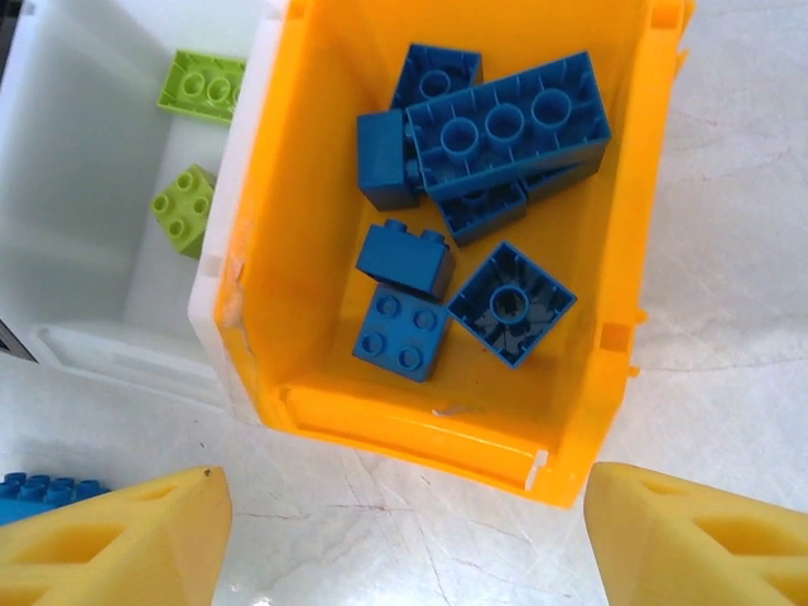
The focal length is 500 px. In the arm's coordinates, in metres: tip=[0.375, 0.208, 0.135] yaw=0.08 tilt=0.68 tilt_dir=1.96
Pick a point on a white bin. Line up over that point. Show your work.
White bin: pixel (76, 191)
Going straight down, the gripper lands at: (458, 449)
Error right in the image ≈ -0.163 m
Error up in the image ≈ 0.107 m
Image right, in the arm's axes = (cos(yaw), sin(yaw)) = (cos(0.08), sin(0.08)) = (0.997, 0.080)
Image up, in the arm's axes = (-sin(yaw), cos(yaw)) = (-0.080, 0.997)
Move = error right · image right + error up · image up = -0.163 · (0.997, 0.080) + 0.107 · (-0.080, 0.997) = (-0.171, 0.094) m
Target = tip + move = (0.375, 0.208) + (-0.171, 0.094) = (0.204, 0.302) m
Distance to move = √((-0.171)² + 0.094²) = 0.195 m
Lined up before the move (within 0.02 m)? 0.195 ≥ 0.02, so no
